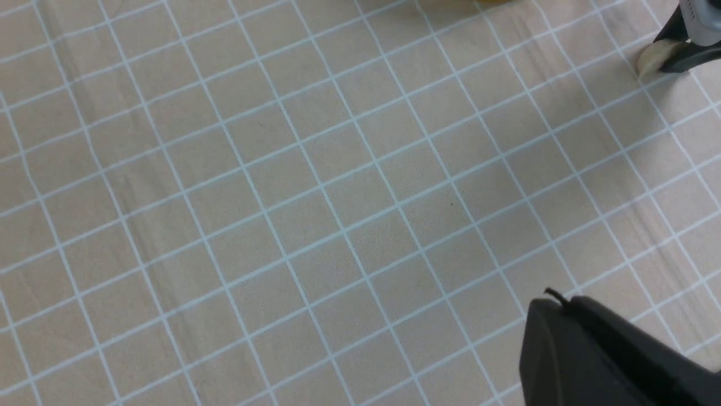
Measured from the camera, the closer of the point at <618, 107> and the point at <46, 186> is the point at <46, 186>.
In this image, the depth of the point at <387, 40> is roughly 0.439 m.
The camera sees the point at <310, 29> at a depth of 0.433 m.
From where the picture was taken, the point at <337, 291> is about 0.383 m away.
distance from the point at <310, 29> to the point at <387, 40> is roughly 0.066 m
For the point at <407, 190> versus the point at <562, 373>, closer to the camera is the point at <562, 373>.
